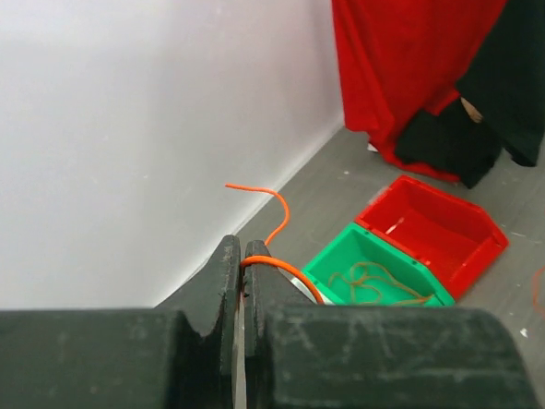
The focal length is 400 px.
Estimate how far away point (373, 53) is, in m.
0.606
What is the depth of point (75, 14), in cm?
56.4
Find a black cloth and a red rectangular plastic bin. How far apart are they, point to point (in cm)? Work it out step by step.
Black cloth: pixel (512, 63), depth ≈ 43.0 cm
Red rectangular plastic bin: pixel (435, 226), depth ≈ 66.1 cm
Difference across the image ≈ 19.7 cm
Depth difference = 66.1 - 43.0 = 23.1 cm
Straight-line distance = √(difference across the image² + depth difference²) = √(19.7² + 23.1²) = 30.4 cm
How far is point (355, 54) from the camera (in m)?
0.587
